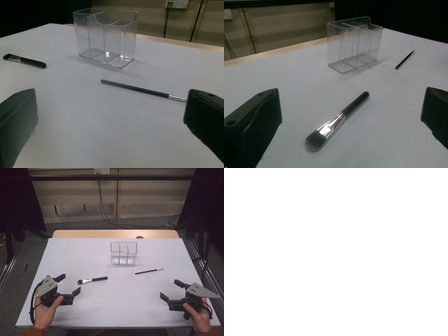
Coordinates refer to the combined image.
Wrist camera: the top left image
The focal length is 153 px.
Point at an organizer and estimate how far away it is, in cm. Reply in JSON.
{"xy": [106, 36], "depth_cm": 29.6}
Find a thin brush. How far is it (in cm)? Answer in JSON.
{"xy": [144, 92], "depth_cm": 24.4}
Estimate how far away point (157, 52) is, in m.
0.369
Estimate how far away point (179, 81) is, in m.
0.263
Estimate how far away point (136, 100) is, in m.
0.231
